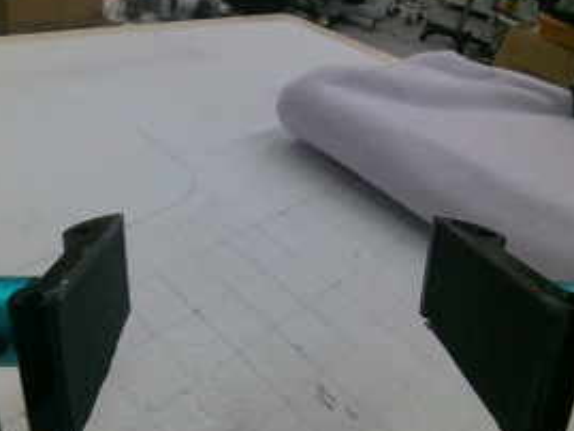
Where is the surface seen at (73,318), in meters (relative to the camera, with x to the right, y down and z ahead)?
(-0.034, 0.016, 0.069)

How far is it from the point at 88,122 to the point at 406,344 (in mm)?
213

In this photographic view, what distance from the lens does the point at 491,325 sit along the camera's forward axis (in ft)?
0.281

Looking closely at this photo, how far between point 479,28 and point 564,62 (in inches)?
55.90

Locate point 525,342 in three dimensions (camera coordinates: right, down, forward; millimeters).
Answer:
(37, 20, 77)

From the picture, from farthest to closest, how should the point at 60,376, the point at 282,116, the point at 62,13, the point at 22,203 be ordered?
the point at 62,13
the point at 282,116
the point at 22,203
the point at 60,376

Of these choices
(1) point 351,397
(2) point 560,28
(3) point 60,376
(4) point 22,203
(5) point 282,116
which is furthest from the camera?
(2) point 560,28

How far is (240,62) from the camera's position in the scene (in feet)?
1.341

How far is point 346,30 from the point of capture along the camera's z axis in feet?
10.591

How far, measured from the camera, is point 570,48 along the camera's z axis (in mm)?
2387

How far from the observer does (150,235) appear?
0.664ft

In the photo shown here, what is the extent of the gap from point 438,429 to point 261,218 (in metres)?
0.119

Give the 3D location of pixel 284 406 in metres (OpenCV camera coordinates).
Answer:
(-0.001, 0.063, 0.154)

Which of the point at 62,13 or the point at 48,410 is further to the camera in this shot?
the point at 62,13

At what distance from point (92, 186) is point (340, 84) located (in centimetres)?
15.7

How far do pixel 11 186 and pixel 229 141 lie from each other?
0.425 ft

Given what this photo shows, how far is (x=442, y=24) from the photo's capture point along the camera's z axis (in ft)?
11.883

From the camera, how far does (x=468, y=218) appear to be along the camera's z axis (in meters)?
0.236

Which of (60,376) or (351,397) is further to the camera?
(351,397)

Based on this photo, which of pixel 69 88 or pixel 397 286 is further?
pixel 69 88

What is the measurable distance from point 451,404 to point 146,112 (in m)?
0.237

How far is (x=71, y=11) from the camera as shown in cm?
213.9

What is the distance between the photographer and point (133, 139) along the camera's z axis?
0.263 meters
